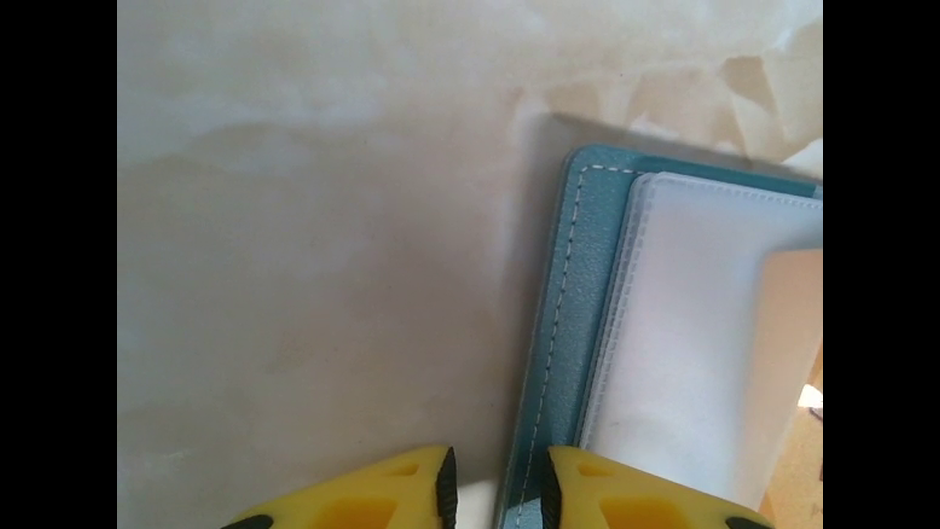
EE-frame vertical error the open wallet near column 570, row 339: up 2.7 cm
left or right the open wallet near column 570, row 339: right
